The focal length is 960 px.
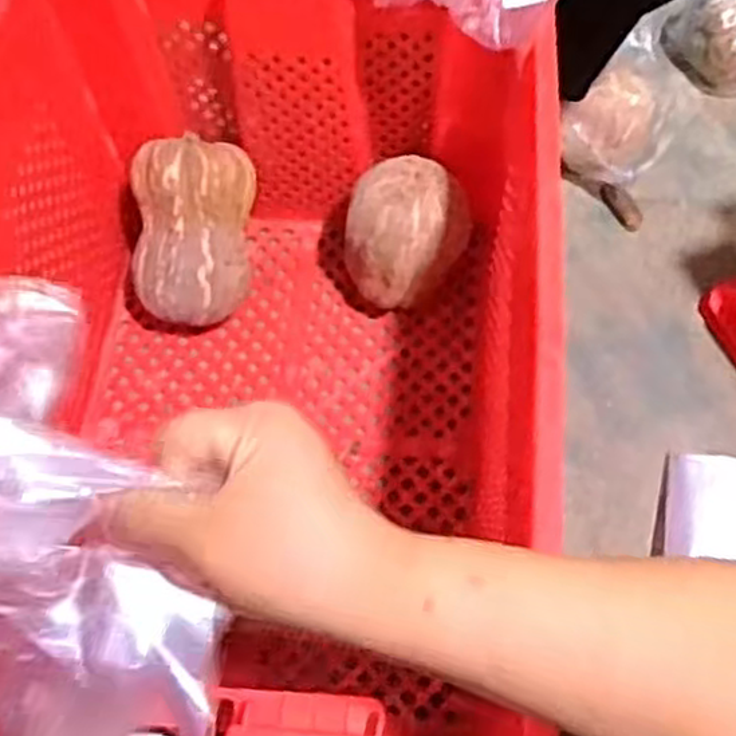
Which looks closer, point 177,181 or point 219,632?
point 219,632

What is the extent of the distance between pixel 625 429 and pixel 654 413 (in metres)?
0.033

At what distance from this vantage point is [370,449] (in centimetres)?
89.9

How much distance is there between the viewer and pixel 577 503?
86.6cm

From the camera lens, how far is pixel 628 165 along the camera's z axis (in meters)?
0.970

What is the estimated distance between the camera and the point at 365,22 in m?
0.812

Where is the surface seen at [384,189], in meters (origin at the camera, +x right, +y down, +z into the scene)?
(0.015, -0.162, 0.862)

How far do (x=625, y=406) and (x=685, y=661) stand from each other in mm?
633

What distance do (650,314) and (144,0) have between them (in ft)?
1.845

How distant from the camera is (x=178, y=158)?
0.864 meters

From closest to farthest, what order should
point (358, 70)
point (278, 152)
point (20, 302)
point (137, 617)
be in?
point (137, 617) < point (20, 302) < point (358, 70) < point (278, 152)

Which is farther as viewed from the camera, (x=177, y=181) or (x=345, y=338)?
(x=345, y=338)

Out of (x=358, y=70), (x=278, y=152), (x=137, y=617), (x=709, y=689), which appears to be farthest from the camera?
(x=278, y=152)

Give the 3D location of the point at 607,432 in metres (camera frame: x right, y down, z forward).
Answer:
(0.229, 0.061, 0.907)

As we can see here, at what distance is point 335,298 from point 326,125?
176 millimetres

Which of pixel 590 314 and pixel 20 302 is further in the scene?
pixel 590 314

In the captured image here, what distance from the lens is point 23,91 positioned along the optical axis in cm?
77.1

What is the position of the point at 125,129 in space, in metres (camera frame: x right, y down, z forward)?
(-0.235, -0.232, 0.935)

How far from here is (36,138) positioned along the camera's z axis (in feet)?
2.605

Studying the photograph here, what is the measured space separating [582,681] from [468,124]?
64.7cm

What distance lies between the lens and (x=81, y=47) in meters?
0.826

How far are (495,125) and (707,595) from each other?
2.077ft

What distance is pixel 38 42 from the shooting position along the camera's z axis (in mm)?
775
